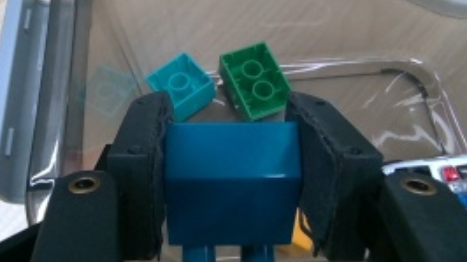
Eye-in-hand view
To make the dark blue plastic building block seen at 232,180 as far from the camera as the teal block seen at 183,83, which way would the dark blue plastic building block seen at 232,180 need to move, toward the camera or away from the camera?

Away from the camera

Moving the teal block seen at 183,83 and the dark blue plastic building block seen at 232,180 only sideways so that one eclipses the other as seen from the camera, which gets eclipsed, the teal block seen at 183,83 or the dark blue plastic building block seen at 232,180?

The teal block

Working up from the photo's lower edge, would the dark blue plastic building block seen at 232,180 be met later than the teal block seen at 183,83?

No

